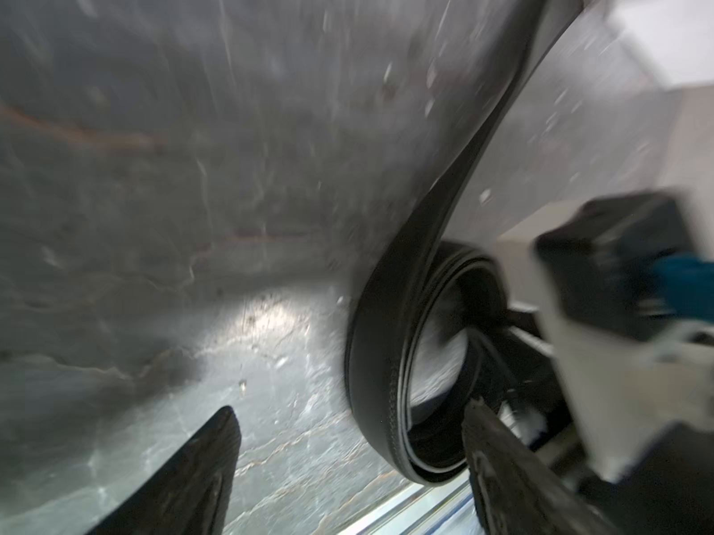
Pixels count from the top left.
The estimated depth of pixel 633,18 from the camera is 0.260 m.
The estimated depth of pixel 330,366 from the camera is 0.144 m.
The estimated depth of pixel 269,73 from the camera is 0.097 m.
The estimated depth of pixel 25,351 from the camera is 0.077 m.
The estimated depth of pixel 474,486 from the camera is 0.091 m.
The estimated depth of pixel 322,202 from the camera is 0.120 m.
